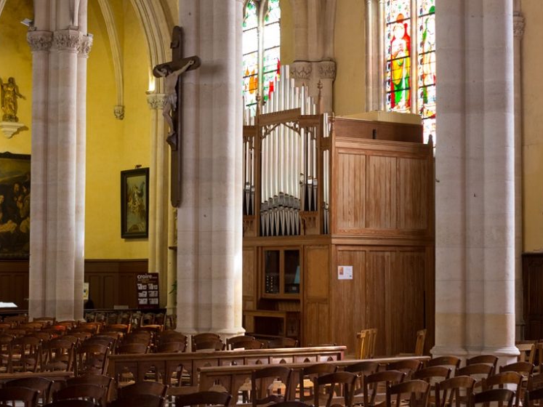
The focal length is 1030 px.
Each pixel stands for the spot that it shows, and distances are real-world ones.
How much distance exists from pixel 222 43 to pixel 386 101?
11.8m

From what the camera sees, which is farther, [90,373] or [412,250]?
[412,250]

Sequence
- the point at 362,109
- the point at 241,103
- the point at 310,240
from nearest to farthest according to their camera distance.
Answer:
the point at 241,103
the point at 310,240
the point at 362,109

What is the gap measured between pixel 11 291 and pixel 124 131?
718cm

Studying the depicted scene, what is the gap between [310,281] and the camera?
19.7m

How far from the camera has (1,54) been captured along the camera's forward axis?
3648cm

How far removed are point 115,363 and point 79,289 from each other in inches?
528

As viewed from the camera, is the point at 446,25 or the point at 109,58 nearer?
the point at 446,25

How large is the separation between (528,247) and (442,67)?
9709mm

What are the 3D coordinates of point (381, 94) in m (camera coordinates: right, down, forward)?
(2.93, -2.93, 27.39)

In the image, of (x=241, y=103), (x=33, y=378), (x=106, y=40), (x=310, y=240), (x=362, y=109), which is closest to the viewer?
(x=33, y=378)

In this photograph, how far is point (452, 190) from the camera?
12654mm

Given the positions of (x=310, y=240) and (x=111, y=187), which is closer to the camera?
(x=310, y=240)

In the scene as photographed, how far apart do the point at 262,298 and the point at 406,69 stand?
29.6 feet

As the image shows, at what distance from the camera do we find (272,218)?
2077 cm

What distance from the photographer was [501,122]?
496 inches

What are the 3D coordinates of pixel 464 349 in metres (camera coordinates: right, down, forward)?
(2.34, 1.78, 12.41)

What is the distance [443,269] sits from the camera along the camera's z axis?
12639 mm

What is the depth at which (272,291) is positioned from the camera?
813 inches

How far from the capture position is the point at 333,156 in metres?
19.6

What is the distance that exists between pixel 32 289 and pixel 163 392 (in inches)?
659

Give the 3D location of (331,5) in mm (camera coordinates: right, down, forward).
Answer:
(1677, -5574, 28836)

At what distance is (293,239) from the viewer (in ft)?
66.2
